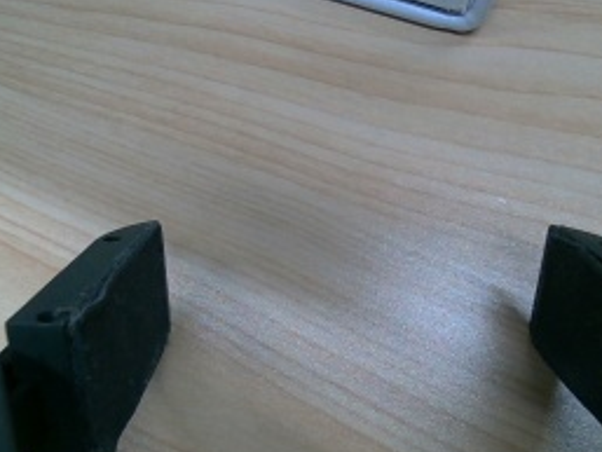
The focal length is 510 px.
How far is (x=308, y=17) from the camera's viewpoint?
149 millimetres

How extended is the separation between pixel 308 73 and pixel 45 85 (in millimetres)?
70

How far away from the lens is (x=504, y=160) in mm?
124

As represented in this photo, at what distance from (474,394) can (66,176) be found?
10.3cm

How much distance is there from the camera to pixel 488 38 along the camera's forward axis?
144mm

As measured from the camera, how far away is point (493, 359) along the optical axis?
3.96 inches

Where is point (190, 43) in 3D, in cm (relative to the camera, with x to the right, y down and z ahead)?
(-3.1, -5.1, 14.4)

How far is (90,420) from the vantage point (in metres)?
0.063

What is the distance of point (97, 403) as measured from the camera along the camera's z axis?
6.4 cm

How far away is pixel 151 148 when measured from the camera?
12.7 cm

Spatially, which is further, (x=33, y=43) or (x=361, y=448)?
(x=33, y=43)

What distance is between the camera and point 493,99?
13.4cm

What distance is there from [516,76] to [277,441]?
111 millimetres

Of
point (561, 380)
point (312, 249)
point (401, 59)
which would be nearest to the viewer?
point (561, 380)

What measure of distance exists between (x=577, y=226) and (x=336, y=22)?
0.280 ft

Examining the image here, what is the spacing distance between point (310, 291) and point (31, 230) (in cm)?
6.5

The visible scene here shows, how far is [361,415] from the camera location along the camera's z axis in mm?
95

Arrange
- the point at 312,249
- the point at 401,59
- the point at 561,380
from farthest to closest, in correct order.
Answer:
the point at 401,59 > the point at 312,249 > the point at 561,380

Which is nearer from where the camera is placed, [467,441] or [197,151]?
[467,441]

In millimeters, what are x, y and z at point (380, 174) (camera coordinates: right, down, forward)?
(19, -12, 122)

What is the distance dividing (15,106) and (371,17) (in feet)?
0.329

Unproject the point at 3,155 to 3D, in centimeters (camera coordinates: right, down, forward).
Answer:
(-7.3, -1.7, 12.6)

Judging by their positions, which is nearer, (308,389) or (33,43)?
(308,389)
